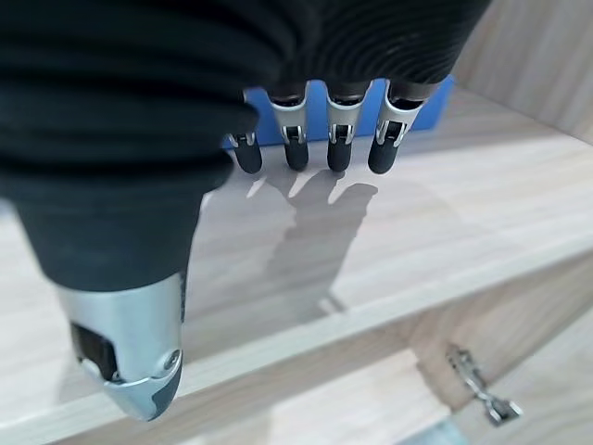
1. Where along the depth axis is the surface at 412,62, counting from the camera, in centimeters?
8.1
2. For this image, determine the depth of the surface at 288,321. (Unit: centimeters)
11.3
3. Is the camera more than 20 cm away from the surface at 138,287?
No
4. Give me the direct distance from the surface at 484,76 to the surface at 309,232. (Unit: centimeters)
31.7
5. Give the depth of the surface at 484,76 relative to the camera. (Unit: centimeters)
32.1
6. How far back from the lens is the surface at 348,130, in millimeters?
162
